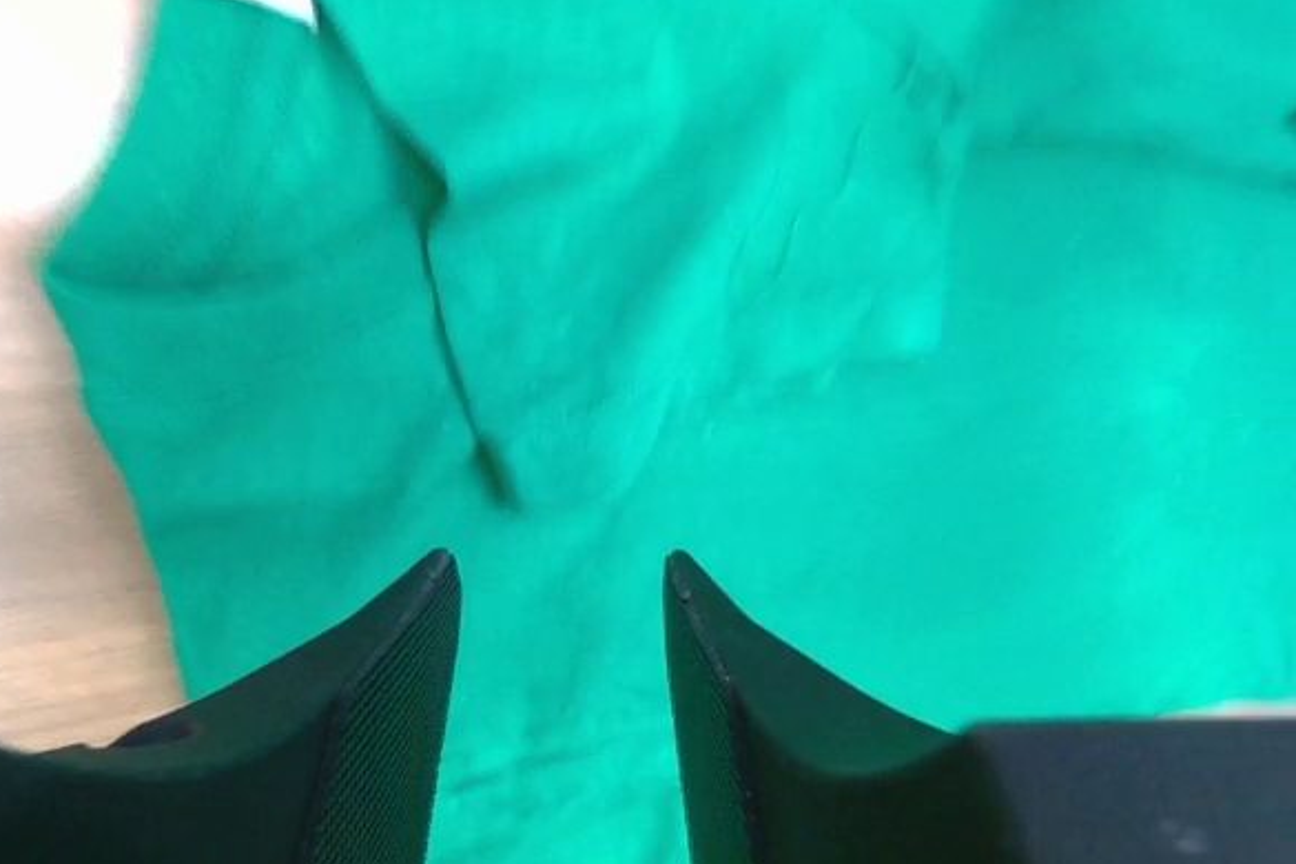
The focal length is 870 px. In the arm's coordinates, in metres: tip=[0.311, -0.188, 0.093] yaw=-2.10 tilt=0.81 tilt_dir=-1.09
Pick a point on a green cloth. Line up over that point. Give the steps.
Green cloth: pixel (836, 258)
Where the gripper would land: (417, 482)
Gap right in the image ≈ 0.131 m
Gap up in the image ≈ 0.055 m
Image right, in the arm's axes = (cos(yaw), sin(yaw)) = (cos(-2.10), sin(-2.10)) = (-0.505, -0.863)
Image up, in the arm's axes = (-sin(yaw), cos(yaw)) = (0.863, -0.505)
Move = gap right × image right + gap up × image up = 0.131 × (-0.505, -0.863) + 0.055 × (0.863, -0.505) = (-0.019, -0.141) m
Goal = tip + move = (0.311, -0.188) + (-0.019, -0.141) = (0.292, -0.329) m
Length of the move = √((-0.019)² + (-0.141)²) = 0.142 m
Lined up already (within 0.02 m)? 0.142 ≥ 0.02, so no
